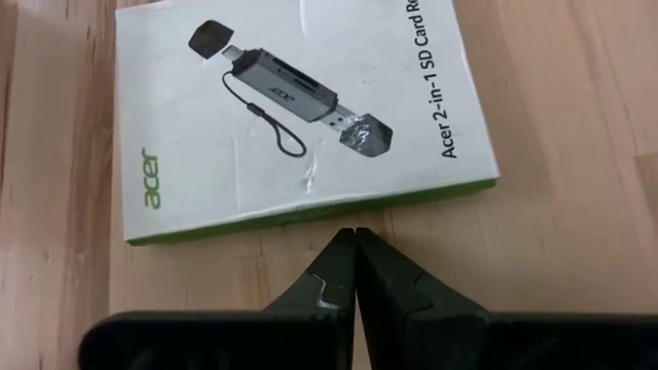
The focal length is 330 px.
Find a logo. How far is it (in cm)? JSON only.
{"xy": [149, 164], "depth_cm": 10.3}
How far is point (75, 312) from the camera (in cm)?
11.3
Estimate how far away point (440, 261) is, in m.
0.108
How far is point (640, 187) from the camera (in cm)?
10.8
